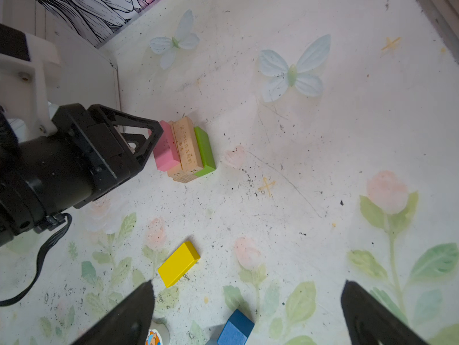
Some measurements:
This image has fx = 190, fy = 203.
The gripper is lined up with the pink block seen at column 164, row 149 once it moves four inches left and zero inches up.
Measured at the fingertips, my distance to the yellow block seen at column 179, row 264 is eight inches.
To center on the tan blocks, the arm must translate left.
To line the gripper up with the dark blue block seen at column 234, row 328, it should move one inch left and six inches down.
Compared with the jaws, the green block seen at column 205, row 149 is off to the left.
